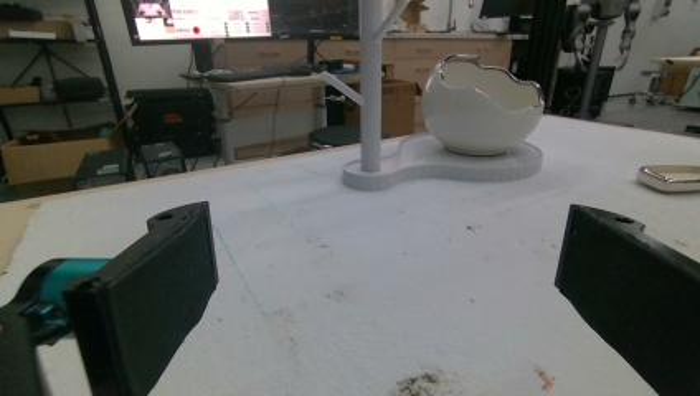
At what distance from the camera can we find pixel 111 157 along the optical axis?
1467 mm

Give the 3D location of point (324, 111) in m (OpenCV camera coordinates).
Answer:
(-0.150, -0.503, 2.079)

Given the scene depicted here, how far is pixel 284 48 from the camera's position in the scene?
236.4 centimetres

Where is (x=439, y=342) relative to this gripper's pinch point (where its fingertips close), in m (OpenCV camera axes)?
(0.034, 0.063, 0.061)

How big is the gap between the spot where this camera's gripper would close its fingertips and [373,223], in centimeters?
17.7

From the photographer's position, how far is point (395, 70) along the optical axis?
286.6cm

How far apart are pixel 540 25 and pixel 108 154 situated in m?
2.46

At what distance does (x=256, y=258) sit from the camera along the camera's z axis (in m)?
0.25

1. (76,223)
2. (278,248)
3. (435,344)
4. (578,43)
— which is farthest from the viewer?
(578,43)

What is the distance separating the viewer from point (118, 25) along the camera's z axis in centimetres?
257.8

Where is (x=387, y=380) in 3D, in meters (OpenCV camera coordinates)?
(0.016, 0.079, 0.155)

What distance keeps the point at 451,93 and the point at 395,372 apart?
29.9 centimetres

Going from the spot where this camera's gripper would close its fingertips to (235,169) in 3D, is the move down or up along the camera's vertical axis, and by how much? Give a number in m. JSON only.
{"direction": "up", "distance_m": 0.042}

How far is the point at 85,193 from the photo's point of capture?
1.169 ft

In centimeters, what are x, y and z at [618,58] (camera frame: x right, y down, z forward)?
(299.6, -156.2, 397.1)

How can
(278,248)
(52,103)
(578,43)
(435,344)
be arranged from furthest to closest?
(578,43) > (52,103) > (278,248) > (435,344)

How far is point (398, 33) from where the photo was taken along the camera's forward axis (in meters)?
2.74

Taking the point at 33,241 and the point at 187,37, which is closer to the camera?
the point at 33,241

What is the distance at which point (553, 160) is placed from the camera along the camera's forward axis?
43.4 centimetres

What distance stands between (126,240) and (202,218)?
0.23 meters

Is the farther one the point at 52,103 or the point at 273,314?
the point at 52,103

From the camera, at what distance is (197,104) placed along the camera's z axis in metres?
2.54

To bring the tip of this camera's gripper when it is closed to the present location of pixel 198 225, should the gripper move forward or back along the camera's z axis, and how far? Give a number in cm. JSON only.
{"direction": "back", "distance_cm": 2.8}

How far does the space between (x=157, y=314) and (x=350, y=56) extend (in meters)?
2.68

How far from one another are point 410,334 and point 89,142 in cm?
237.8

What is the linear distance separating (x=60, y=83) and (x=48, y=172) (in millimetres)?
738

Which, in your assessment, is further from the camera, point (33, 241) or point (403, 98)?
point (403, 98)
